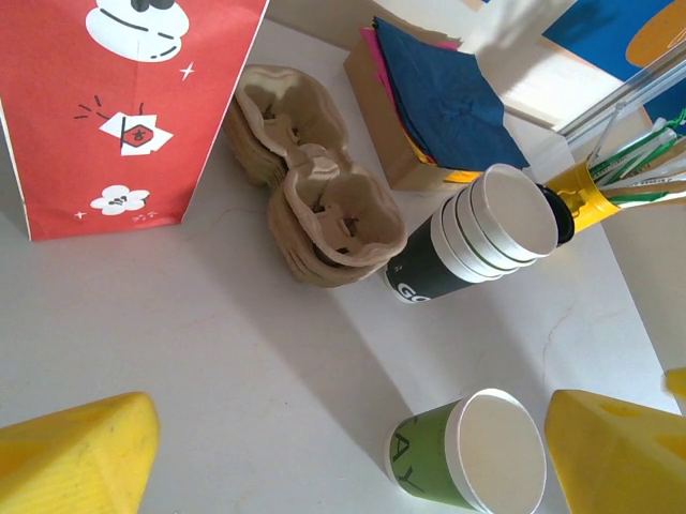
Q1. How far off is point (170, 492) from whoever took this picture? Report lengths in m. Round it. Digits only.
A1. 0.28

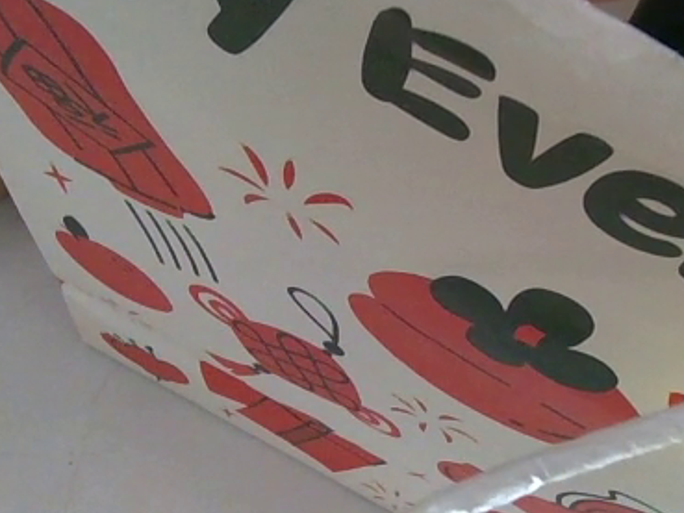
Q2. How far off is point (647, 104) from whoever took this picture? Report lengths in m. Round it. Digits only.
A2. 0.07

